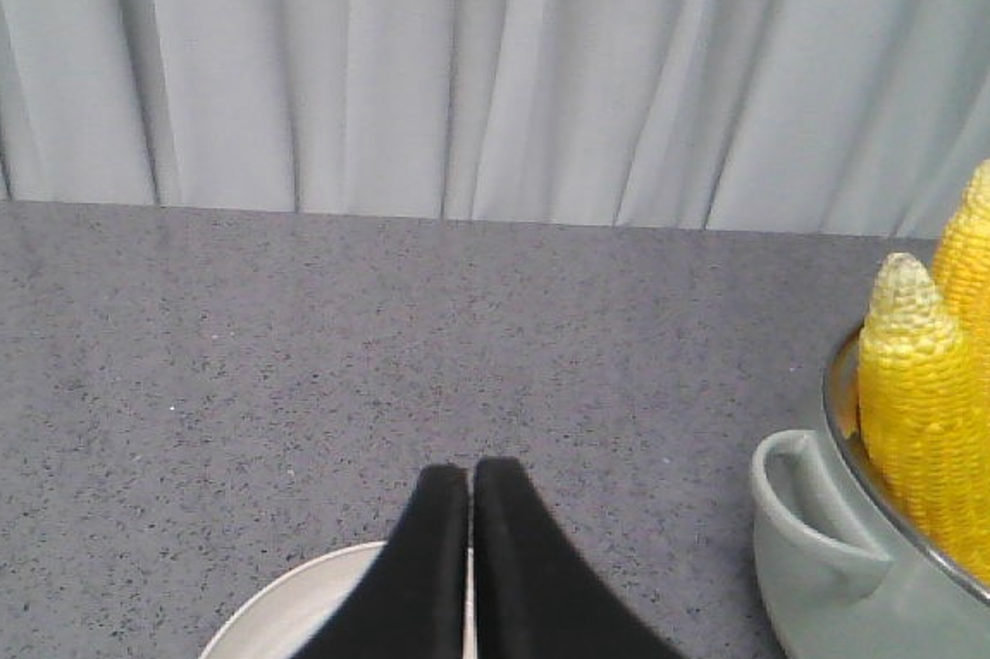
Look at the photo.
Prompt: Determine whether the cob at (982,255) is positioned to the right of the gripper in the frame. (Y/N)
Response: Y

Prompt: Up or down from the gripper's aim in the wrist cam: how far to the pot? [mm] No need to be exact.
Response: 176 mm down

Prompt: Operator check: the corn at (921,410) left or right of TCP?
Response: Right

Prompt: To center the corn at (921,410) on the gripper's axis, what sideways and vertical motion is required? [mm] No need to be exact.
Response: 180 mm right, 90 mm down

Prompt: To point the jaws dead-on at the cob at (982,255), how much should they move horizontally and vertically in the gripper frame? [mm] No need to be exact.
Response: 244 mm right, 54 mm down

